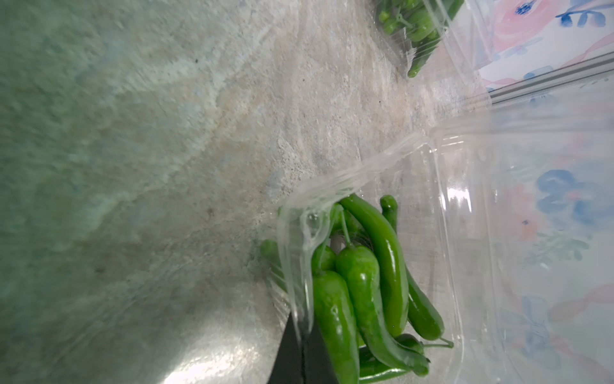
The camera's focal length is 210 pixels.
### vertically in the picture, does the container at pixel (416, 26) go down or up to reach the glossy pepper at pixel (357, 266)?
down

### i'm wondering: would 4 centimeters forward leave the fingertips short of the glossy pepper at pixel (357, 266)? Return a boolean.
false

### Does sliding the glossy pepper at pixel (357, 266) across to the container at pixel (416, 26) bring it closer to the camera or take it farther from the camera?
farther

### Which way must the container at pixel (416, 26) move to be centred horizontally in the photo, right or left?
left

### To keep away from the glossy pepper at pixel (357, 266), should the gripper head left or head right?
left

